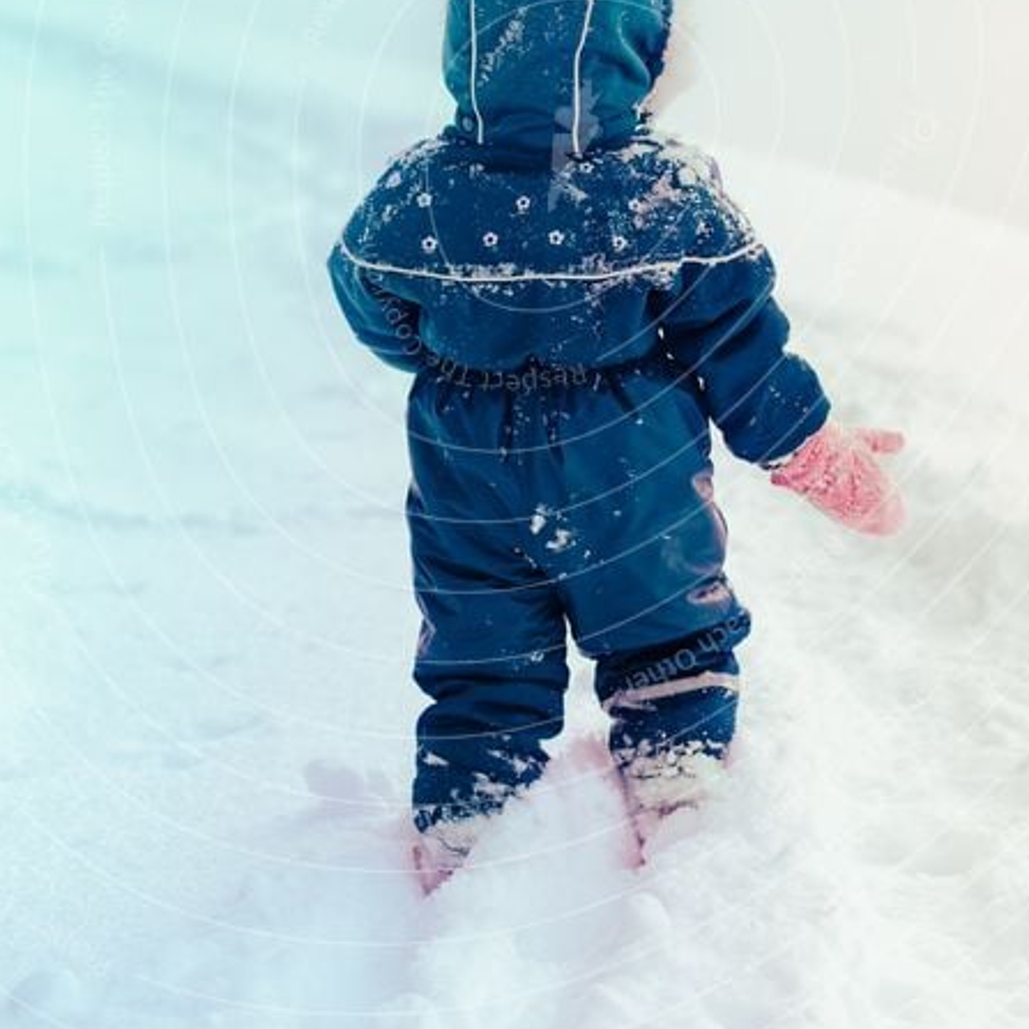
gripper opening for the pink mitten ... 8 cm
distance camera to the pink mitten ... 226 cm
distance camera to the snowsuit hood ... 216 cm
